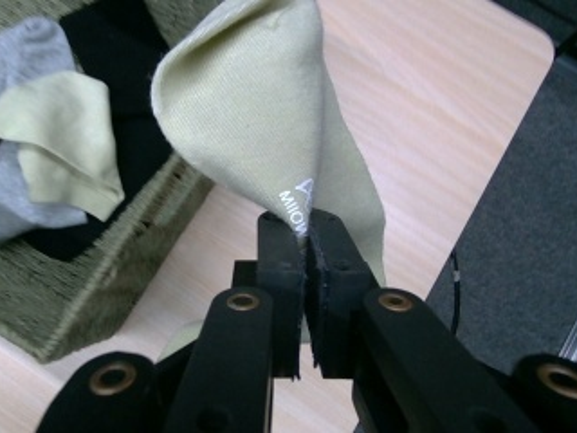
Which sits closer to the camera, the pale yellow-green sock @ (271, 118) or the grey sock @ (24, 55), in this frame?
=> the pale yellow-green sock
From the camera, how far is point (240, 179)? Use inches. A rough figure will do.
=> 4 inches
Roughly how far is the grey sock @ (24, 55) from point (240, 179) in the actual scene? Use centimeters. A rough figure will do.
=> 31 centimeters
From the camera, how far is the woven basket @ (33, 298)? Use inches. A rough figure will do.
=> 10 inches
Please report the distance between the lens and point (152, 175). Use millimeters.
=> 317 millimeters
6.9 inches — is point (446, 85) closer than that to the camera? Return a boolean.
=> false
